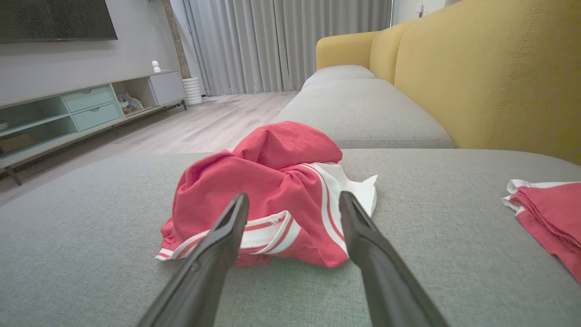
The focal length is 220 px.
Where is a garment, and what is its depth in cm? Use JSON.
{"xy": [268, 190], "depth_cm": 19.9}
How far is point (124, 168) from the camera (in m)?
0.462
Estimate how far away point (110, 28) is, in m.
2.153
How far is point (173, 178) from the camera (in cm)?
38.5
